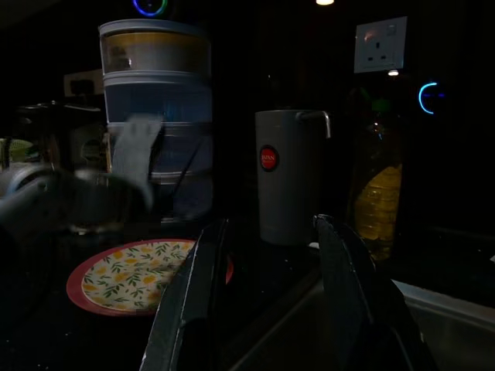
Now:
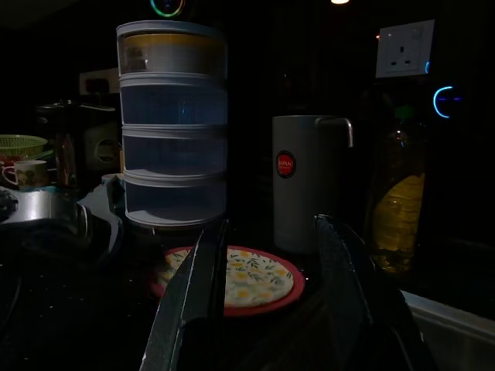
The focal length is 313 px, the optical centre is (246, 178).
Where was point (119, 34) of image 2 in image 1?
[102, 33]
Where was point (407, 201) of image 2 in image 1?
[385, 191]
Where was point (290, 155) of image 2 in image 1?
[273, 149]
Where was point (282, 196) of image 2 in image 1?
[266, 190]
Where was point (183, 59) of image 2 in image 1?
[167, 57]
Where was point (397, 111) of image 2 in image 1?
[374, 104]
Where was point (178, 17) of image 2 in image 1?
[160, 16]
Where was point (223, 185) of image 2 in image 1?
[209, 181]
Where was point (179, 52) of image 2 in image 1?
[162, 51]
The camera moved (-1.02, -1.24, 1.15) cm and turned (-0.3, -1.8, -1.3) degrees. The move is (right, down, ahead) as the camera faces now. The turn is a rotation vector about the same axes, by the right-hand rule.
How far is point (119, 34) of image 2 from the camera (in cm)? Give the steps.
In image 1: (102, 33)
Lens distortion: small
Without the rotation = (102, 33) rotated by (0.3, 1.8, 1.3) degrees = (117, 30)
Parallax in y = 30 - 34 = -4 px, too small to triangulate
Estimated depth ≈ 63.9 cm
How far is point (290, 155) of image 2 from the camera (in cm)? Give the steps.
In image 1: (273, 149)
Lens distortion: small
Without the rotation = (273, 149) rotated by (0.3, 1.8, 1.3) degrees = (284, 148)
Parallax in y = 148 - 155 = -7 px, too small to triangulate
Estimated depth ≈ 52.2 cm
